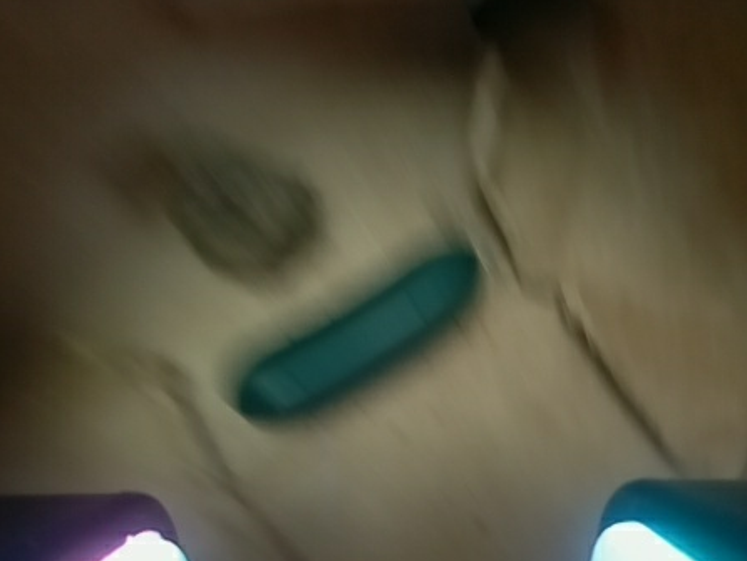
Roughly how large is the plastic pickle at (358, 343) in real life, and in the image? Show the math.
Actual span ≈ 7.7 cm
Endpoints: (241, 413), (477, 273)
Apparent span = sqrt((477 - 241)^2 + (413 - 273)^2) = 274 px
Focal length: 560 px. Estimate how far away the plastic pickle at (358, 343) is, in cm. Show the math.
Depth = focal length * actual span / apparent span = 560 * 7.7 / 274 = 15.7 cm
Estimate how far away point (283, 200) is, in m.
0.160
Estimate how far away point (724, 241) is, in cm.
17.0
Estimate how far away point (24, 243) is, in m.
0.138
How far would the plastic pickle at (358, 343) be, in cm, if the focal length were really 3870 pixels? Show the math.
Depth = focal length * actual span / apparent span = 3870 * 7.7 / 274 = 108.8 cm
